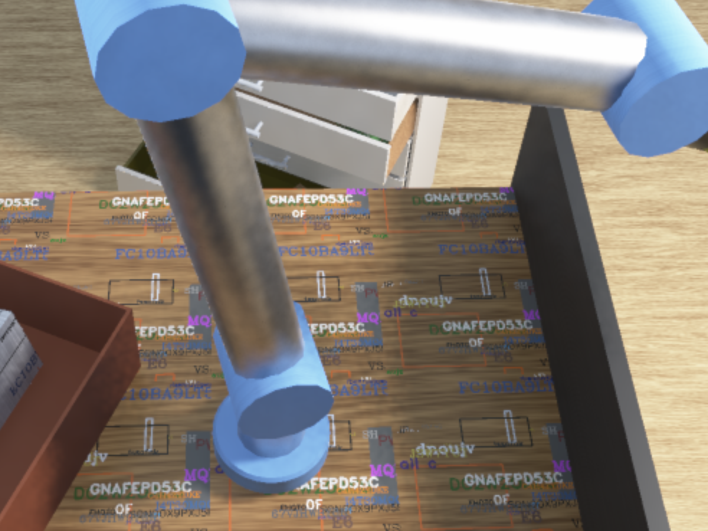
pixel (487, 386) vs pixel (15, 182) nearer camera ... pixel (487, 386)
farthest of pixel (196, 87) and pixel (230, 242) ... pixel (230, 242)
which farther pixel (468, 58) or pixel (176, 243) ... pixel (176, 243)
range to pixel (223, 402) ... 1.29 m
